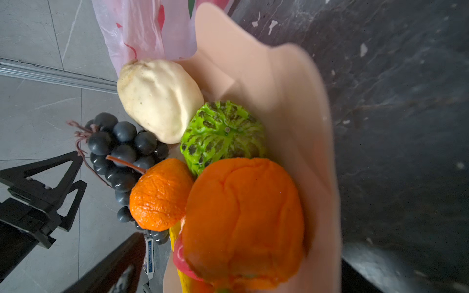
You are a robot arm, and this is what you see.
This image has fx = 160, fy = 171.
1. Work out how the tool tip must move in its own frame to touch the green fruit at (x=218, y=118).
2 millimeters left, 54 millimeters up, 45 millimeters forward.
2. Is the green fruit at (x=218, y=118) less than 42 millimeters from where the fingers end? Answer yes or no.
No.
